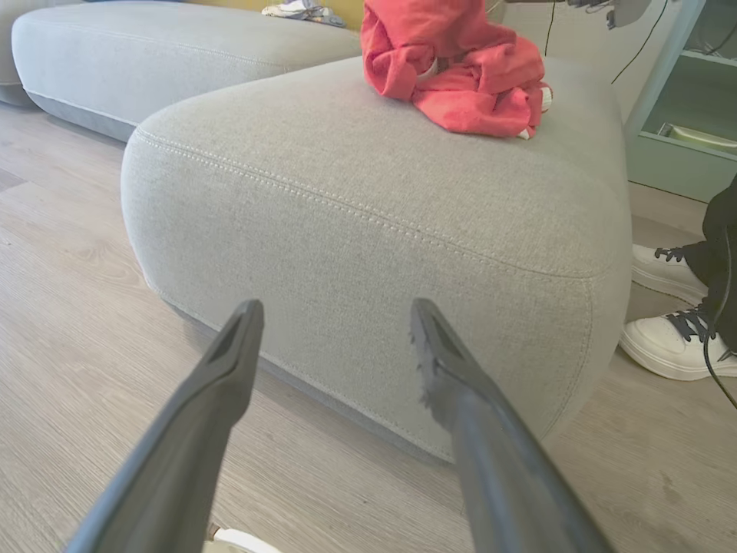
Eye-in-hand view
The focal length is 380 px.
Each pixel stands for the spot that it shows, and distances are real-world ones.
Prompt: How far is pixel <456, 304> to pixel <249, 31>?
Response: 876 mm

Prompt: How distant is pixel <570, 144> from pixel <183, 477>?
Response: 458 mm

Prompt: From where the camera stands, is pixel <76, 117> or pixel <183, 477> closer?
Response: pixel <183, 477>

